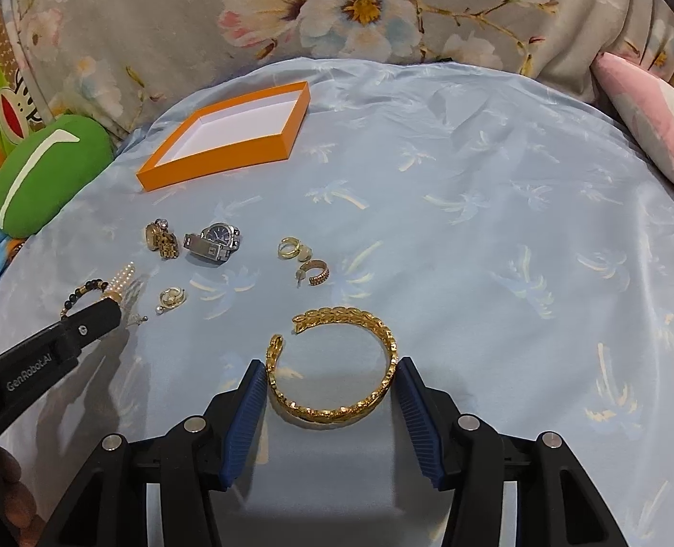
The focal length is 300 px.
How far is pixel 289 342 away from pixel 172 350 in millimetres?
71

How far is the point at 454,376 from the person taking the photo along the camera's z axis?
11.8 cm

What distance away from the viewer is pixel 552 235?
6.68 inches

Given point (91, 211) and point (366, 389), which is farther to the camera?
point (91, 211)

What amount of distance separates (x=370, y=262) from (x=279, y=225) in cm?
7.9

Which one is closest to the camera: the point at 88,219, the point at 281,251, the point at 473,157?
the point at 281,251

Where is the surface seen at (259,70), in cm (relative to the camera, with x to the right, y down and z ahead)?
(-12.9, -35.3, 41.1)

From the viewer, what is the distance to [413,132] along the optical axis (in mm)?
302

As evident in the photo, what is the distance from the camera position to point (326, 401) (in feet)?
0.390

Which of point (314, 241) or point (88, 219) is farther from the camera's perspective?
point (88, 219)

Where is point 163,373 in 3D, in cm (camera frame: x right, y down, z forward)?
(-9.6, 5.4, 13.7)

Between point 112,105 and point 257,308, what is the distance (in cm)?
68.4

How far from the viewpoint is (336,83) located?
1.327ft

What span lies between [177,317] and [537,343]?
0.204 m

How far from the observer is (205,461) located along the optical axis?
0.060 metres

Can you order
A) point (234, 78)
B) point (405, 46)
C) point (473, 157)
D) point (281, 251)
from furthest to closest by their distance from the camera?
point (234, 78)
point (405, 46)
point (473, 157)
point (281, 251)

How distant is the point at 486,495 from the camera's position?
0.045 m

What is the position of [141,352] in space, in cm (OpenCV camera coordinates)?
(-12.0, 4.6, 14.8)

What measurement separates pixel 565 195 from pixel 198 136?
0.501m

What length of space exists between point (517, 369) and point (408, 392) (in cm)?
6.0

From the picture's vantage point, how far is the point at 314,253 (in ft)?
0.608

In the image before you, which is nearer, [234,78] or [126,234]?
[126,234]

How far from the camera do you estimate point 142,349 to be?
0.490 feet
